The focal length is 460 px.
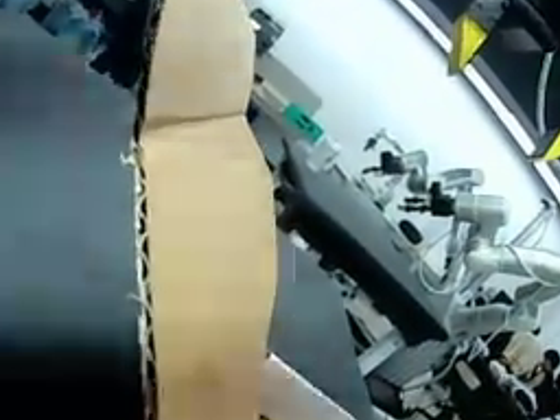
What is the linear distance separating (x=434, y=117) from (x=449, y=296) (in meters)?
3.302

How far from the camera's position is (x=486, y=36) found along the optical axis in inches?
10.60

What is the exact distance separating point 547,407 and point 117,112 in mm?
3325

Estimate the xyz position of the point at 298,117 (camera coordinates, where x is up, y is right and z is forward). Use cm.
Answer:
(91.6, 19.1, 448.3)

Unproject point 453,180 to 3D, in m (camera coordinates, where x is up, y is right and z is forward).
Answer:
(0.164, 0.869, 2.201)

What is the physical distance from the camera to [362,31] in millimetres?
4588

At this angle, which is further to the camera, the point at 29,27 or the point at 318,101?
the point at 318,101

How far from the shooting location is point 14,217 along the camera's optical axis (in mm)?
242

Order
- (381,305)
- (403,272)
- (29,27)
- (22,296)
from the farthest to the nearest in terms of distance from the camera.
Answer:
(403,272) > (381,305) > (29,27) > (22,296)

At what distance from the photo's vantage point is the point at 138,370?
22.7cm

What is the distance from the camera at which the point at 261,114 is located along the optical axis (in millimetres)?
4524

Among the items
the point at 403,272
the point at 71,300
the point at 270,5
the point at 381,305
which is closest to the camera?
the point at 71,300

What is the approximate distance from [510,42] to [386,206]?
88.36 inches

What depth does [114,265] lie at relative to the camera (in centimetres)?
28.8

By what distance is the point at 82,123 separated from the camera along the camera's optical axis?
44.0 centimetres

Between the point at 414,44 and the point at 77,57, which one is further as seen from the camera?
the point at 414,44

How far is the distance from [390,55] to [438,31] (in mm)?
591

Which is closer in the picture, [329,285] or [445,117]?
[329,285]

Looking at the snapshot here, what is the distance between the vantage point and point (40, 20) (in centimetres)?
374.6

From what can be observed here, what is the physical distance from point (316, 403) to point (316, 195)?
112.7cm

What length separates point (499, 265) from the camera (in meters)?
1.410

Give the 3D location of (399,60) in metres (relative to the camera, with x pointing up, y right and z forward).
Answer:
(1.611, 1.282, 4.649)

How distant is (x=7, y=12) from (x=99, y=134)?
32.7 centimetres
